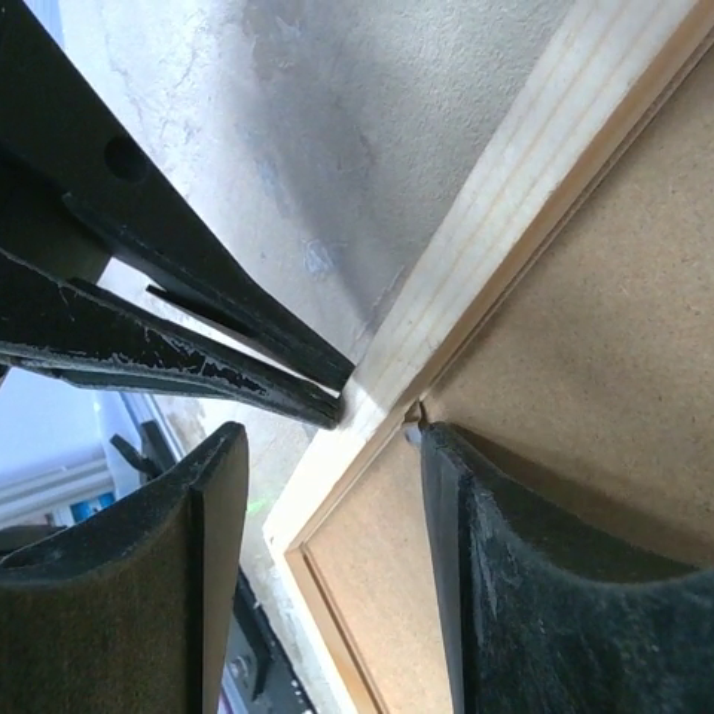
* **fingertip-to-light wooden moulding distance:** 0.096 meters
